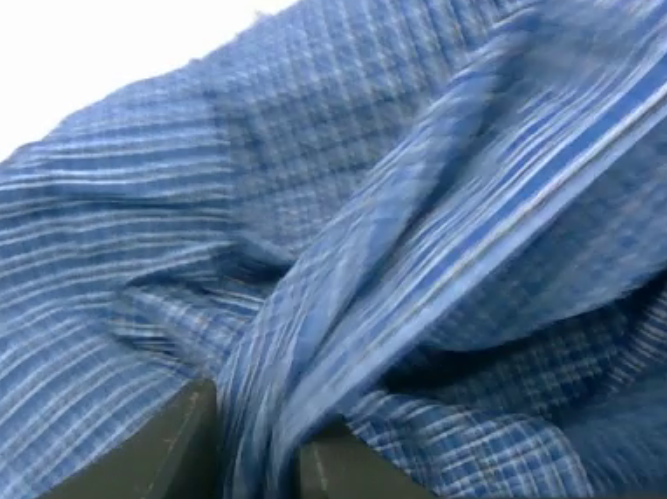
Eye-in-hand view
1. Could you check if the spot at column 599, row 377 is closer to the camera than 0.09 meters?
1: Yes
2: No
2
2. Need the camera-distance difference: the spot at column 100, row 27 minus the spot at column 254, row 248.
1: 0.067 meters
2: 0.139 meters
2
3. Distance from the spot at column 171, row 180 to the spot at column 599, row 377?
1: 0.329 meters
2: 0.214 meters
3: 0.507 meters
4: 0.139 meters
4
